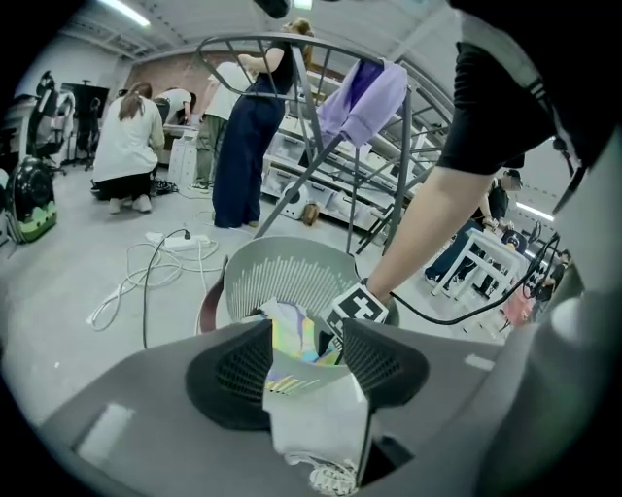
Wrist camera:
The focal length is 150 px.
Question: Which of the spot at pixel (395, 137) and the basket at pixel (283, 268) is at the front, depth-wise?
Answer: The basket at pixel (283, 268).

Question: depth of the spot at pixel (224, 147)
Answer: About 67.0 cm.

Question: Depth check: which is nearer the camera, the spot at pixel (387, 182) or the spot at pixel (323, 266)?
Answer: The spot at pixel (323, 266).

